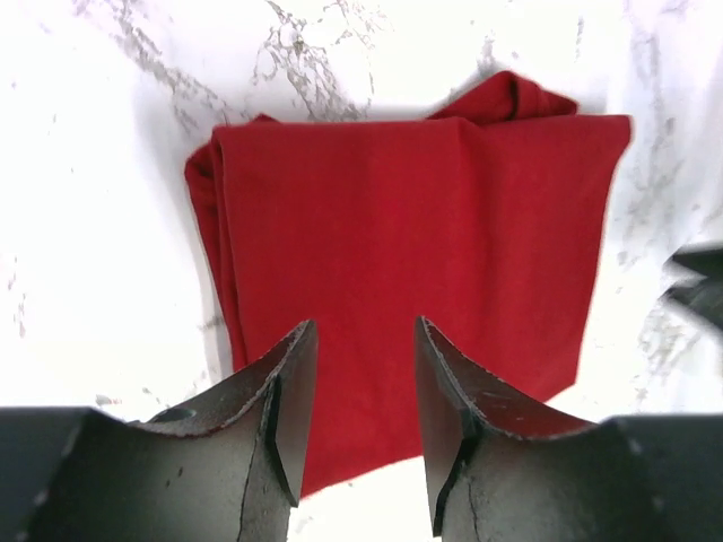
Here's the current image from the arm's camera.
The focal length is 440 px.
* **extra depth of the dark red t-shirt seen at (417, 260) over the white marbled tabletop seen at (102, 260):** 49mm
